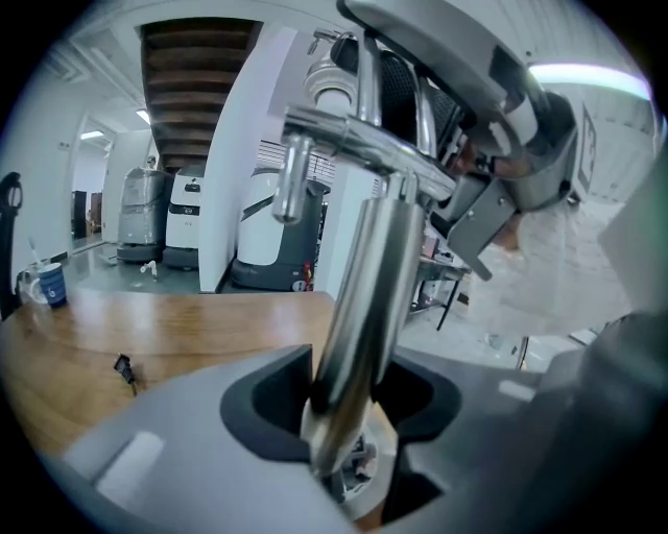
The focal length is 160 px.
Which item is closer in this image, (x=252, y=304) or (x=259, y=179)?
(x=252, y=304)

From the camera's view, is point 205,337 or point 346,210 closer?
point 205,337

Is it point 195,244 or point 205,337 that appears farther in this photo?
point 195,244

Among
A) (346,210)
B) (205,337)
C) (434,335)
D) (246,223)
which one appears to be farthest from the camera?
(434,335)

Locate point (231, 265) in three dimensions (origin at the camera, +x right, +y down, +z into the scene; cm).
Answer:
(-111.9, -2.4, 147.3)

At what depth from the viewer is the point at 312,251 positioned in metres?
1.314

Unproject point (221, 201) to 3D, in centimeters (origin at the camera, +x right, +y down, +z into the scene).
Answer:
(-80.4, -45.9, 90.3)

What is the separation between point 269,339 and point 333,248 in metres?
0.755

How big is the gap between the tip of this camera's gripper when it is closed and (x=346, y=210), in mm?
894

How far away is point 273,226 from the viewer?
112.2 centimetres

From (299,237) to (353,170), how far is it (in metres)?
0.646

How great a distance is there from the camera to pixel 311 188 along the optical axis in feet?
3.824

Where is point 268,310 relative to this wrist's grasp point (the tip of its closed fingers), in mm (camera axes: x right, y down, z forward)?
(-164, 43, 223)

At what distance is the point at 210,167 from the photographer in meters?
0.669

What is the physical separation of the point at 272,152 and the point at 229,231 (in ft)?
15.134

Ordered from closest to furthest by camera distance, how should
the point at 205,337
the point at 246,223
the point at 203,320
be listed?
the point at 205,337, the point at 203,320, the point at 246,223

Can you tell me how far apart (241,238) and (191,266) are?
704 mm

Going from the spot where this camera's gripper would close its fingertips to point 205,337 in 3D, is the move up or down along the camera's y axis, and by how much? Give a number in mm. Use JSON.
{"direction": "down", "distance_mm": 62}

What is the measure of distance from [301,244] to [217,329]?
3.488 ft

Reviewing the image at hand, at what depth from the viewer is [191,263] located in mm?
1201

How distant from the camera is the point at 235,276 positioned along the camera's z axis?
1148 millimetres

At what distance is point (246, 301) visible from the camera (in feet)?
1.117

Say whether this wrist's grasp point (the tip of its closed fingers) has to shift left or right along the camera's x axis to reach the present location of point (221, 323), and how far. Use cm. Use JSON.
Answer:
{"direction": "left", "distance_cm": 22.5}

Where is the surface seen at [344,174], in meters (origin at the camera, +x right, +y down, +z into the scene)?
(0.044, -0.572, 0.884)

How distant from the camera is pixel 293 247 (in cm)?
122.4

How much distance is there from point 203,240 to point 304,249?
28.83 inches

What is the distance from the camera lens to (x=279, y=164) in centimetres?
441.3
